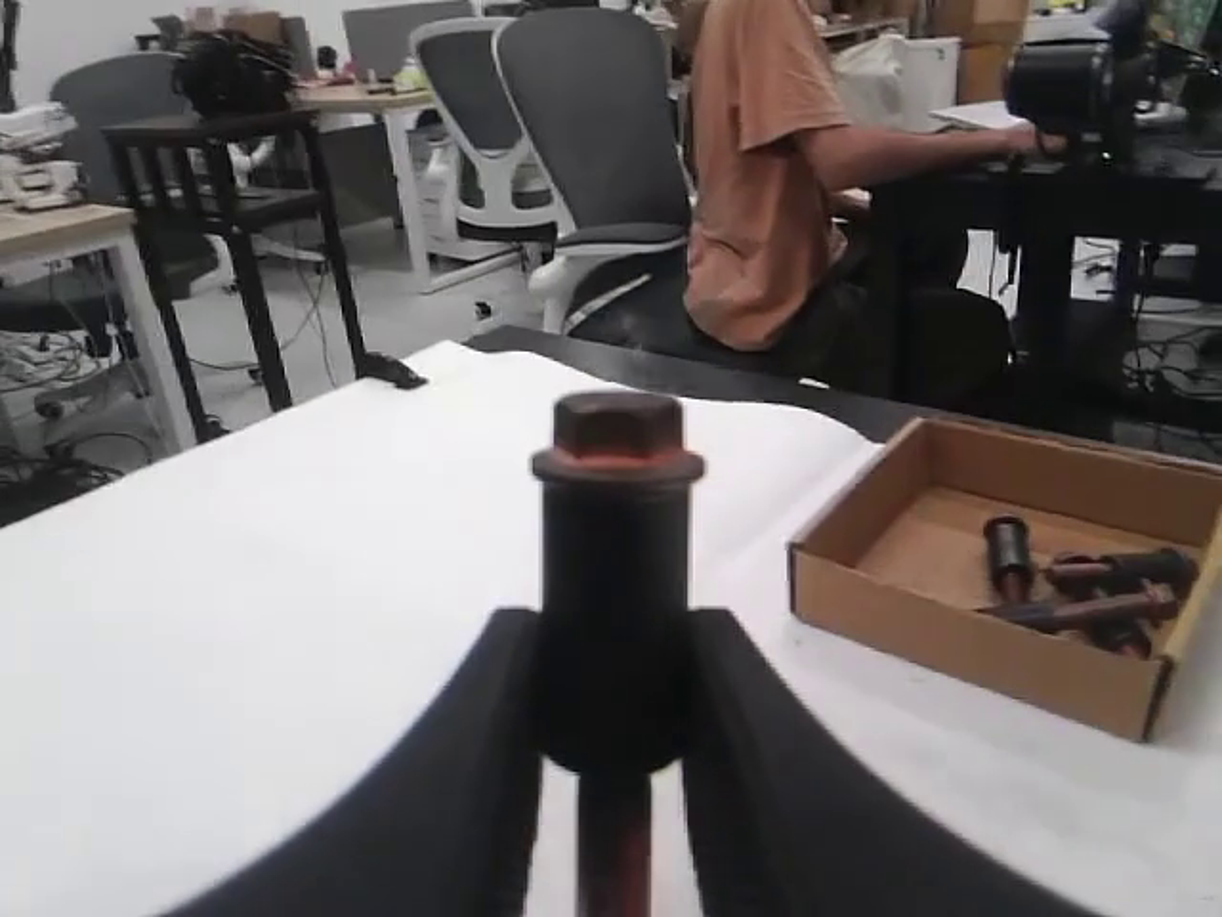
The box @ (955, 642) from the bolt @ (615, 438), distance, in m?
0.317 m

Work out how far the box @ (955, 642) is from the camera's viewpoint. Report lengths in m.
0.380 m

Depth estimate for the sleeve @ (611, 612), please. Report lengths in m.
0.106 m

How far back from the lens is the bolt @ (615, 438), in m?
0.110 m

